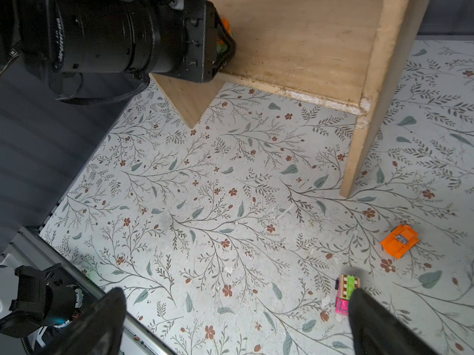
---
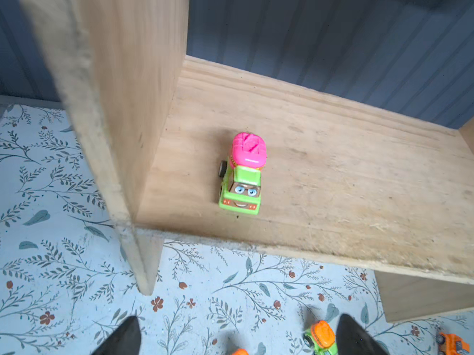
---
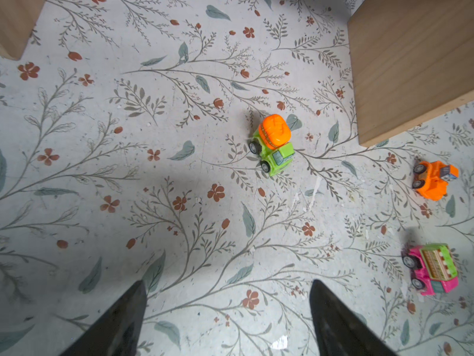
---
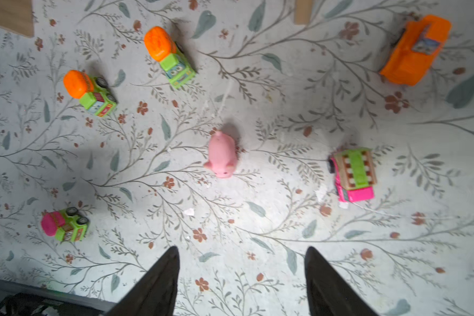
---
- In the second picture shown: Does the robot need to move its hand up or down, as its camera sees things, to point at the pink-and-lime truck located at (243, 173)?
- up
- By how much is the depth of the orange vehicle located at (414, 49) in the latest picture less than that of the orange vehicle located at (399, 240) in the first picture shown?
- 17.8 cm
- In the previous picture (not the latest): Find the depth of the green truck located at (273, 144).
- 18.9 cm
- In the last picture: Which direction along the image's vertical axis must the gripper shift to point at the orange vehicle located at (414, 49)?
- up
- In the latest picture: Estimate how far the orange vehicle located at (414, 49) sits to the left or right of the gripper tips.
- right by 13.4 cm
